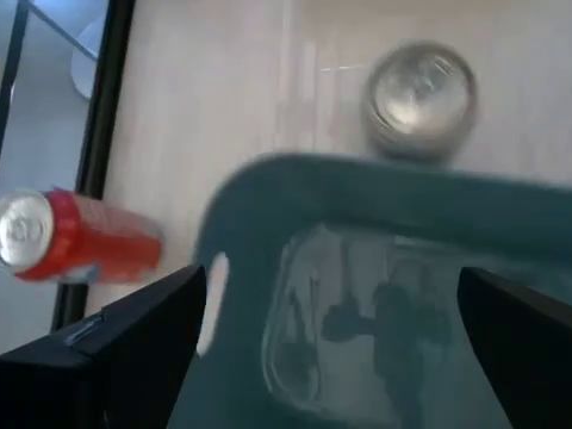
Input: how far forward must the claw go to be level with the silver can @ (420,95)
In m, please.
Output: It's 0.114 m.
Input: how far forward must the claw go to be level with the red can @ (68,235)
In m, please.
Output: It's 0.134 m.
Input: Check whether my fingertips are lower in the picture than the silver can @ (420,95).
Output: Yes.
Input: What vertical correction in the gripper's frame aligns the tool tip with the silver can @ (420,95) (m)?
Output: In the gripper's own frame, the vertical correction needed to align with the silver can @ (420,95) is 0.047 m up.
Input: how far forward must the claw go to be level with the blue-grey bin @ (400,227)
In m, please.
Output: It's 0.180 m.
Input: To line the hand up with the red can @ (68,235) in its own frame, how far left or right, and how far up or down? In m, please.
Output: To line the gripper up with the red can @ (68,235) in its own frame, it should move 0.152 m left and 0.040 m down.
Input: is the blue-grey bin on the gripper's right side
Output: yes
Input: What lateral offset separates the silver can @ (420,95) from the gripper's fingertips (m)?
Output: Roughly 0.059 m right.
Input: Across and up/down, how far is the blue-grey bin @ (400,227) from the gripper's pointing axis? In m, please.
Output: The gripper should go 0.078 m right and 0.052 m down.
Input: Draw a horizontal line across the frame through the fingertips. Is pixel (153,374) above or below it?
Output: Pixel (153,374) appears below the fingertips in the frame.
